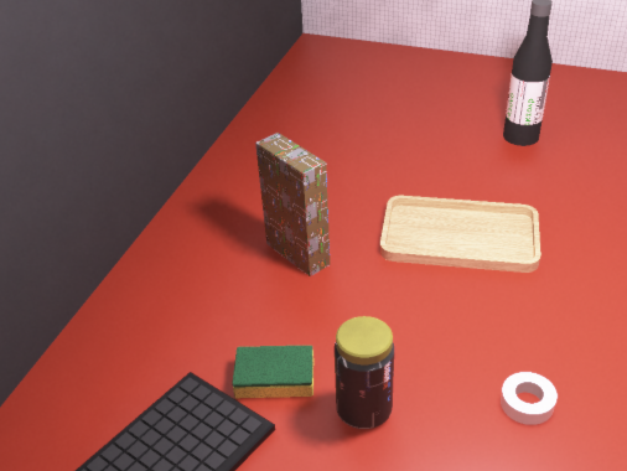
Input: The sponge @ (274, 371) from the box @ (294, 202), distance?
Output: About 8.8 inches
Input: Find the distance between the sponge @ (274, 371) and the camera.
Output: About 34.3 inches
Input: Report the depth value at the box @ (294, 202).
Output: About 38.5 inches
